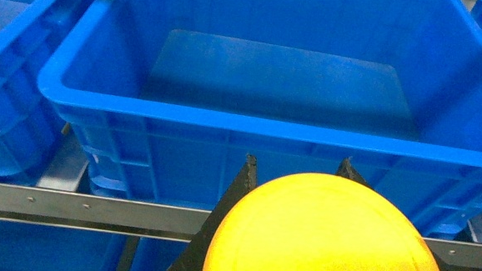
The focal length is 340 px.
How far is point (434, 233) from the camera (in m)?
0.38
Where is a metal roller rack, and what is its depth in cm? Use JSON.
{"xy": [53, 203], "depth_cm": 34.4}
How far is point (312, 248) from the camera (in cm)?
6.3
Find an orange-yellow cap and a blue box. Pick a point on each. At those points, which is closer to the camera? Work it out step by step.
Orange-yellow cap: at (311, 232), depth ≈ 6.6 cm
Blue box: at (220, 51), depth ≈ 53.6 cm
Depths: 6.6 < 53.6
Closer: orange-yellow cap
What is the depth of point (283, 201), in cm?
7.0
